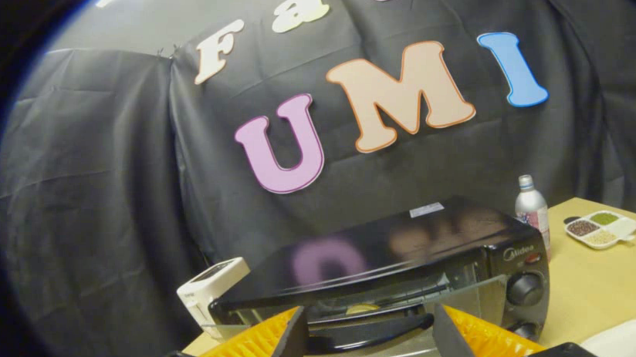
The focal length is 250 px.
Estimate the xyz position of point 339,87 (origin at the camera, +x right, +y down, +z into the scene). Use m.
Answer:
(0.050, -0.300, 0.681)

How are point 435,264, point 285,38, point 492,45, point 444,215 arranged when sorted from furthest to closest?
1. point 285,38
2. point 492,45
3. point 444,215
4. point 435,264

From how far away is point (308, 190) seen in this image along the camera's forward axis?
739 mm

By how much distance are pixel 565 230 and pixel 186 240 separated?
3.848 ft

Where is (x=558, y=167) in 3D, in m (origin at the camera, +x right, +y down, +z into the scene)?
(0.679, -0.070, 0.484)

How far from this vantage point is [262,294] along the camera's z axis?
0.215 metres

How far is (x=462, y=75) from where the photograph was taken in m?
0.564

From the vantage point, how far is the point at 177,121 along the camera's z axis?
3.082 ft

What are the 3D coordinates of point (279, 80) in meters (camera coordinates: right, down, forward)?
(-0.140, -0.365, 0.762)

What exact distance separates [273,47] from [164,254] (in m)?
0.889

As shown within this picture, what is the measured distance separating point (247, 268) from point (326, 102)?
57.0 centimetres

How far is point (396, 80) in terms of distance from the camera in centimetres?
62.5

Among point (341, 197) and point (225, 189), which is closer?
point (341, 197)

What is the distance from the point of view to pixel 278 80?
763mm

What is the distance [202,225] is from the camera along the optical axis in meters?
0.897

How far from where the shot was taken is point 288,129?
0.754 meters

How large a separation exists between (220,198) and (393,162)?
600 millimetres

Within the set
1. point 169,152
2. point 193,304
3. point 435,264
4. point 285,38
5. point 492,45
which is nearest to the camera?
point 435,264

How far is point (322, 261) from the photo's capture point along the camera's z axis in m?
0.262

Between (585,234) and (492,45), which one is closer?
(585,234)

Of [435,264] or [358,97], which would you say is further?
[358,97]

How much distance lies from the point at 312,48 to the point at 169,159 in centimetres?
71.1

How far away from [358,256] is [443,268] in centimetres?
9.5
